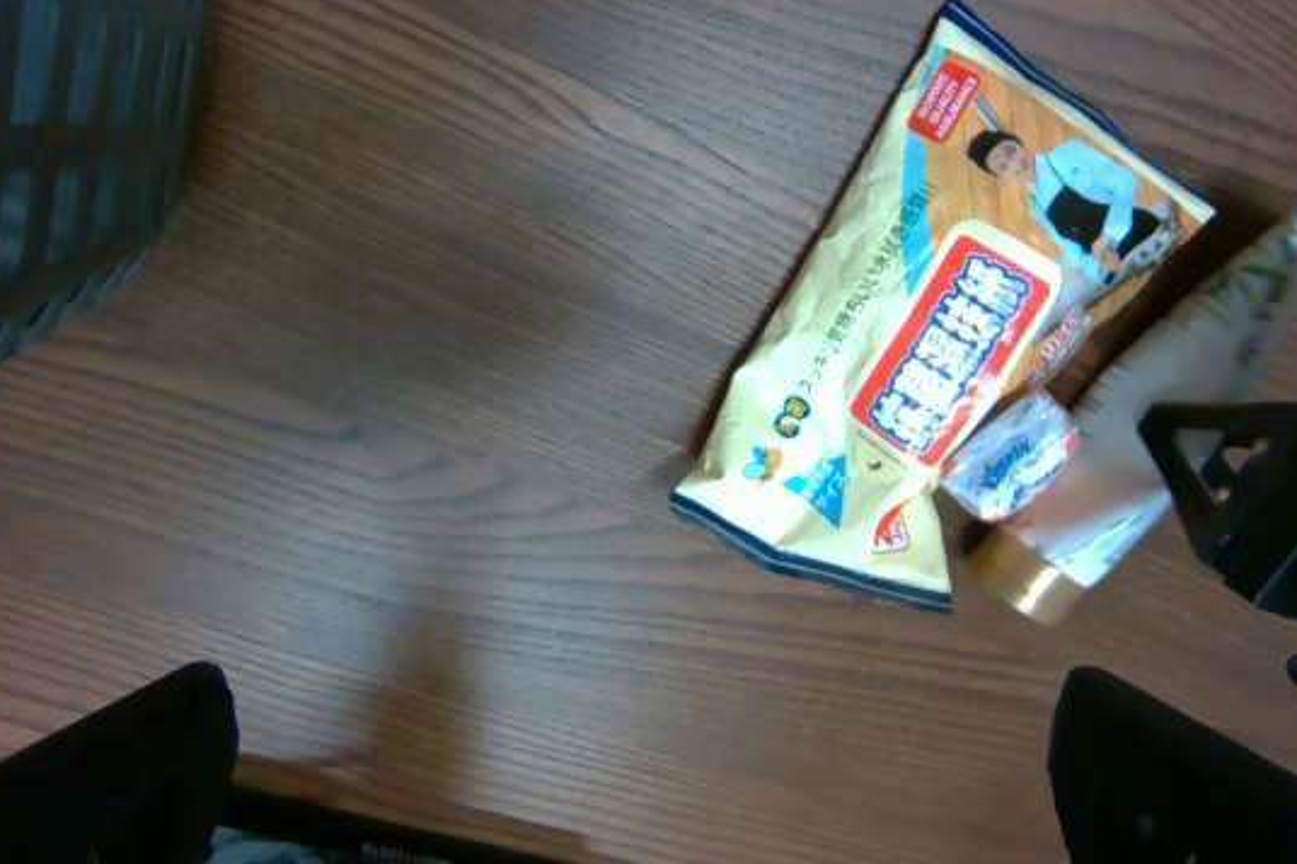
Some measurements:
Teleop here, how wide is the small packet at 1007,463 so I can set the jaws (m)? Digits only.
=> 0.04
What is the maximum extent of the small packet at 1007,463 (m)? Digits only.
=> 0.06
